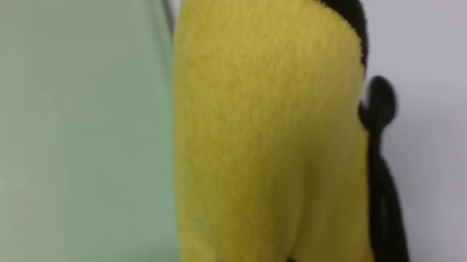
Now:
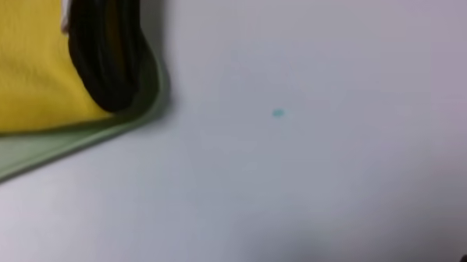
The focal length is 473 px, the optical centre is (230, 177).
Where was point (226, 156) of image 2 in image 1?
out of view
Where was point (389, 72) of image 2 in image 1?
out of view
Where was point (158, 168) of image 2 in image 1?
out of view
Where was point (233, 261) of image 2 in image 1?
out of view
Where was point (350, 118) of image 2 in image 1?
out of view
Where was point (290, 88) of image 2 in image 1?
out of view
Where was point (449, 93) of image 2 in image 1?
out of view
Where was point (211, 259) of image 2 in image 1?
out of view
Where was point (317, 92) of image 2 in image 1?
out of view
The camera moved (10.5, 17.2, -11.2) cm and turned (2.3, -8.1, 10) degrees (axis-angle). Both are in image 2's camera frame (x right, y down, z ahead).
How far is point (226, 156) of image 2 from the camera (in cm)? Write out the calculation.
In image 1: out of view, so can't triangulate
Estimated depth: about 35.2 cm
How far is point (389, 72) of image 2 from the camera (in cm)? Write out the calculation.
In image 1: out of view, so can't triangulate
Estimated depth: about 36.7 cm
